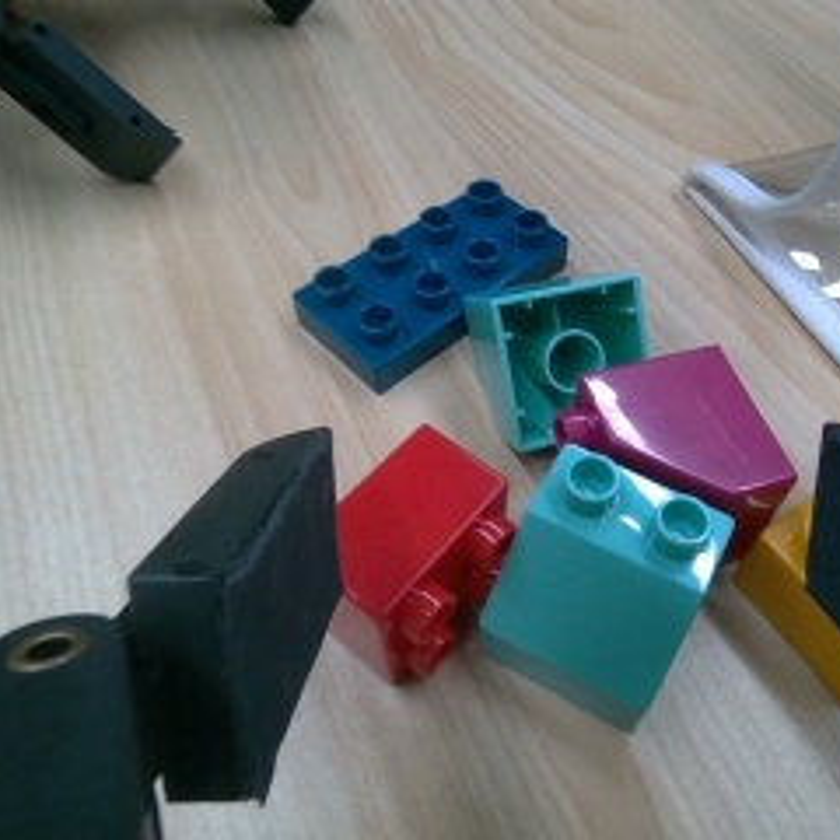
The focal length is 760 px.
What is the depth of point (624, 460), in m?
0.134
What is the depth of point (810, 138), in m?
0.241
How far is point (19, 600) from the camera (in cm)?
14.1
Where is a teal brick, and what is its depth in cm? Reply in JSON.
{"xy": [621, 544], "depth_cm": 12.1}
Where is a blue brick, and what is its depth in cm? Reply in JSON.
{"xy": [376, 306], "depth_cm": 17.1}
